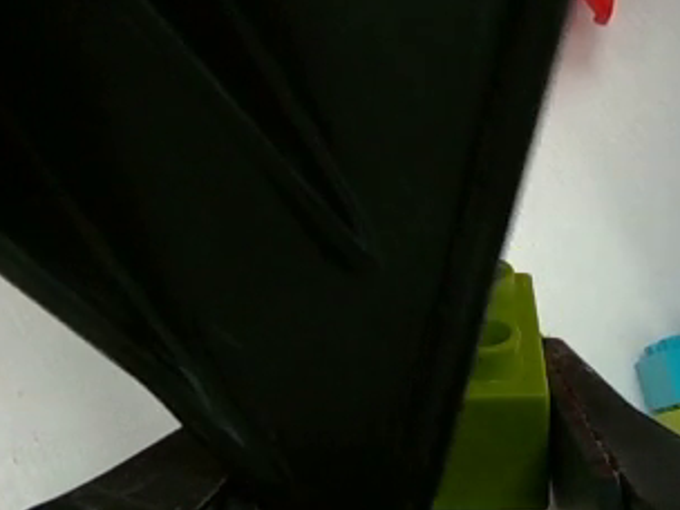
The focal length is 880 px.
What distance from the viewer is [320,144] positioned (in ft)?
0.219

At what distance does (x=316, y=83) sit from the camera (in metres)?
0.065

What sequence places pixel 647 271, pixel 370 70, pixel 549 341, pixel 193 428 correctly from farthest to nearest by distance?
pixel 647 271, pixel 549 341, pixel 193 428, pixel 370 70

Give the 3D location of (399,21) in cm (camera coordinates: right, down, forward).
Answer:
(0.4, -1.6, 6.1)

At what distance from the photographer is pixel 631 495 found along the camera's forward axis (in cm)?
7.8

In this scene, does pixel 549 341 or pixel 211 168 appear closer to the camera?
pixel 211 168

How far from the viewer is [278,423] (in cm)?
8.2

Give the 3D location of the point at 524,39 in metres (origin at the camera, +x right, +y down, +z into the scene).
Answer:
(0.013, -0.015, 0.059)

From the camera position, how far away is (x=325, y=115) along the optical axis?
0.216 ft

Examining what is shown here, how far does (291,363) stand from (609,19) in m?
0.336

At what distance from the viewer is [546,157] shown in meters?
0.356

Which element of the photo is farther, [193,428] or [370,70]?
[193,428]

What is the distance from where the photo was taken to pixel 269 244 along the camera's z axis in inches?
2.81

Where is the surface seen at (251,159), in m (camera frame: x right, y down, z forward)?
(-0.006, -0.007, 0.067)

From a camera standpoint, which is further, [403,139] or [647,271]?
[647,271]

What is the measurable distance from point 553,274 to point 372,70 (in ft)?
0.960

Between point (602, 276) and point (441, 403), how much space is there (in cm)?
28.3

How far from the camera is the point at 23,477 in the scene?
1.067 feet

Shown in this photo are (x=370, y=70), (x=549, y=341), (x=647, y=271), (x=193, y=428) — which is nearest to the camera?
(x=370, y=70)

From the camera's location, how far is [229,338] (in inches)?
3.04

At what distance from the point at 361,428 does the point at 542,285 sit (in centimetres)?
27.3

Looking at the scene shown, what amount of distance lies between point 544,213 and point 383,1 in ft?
0.984
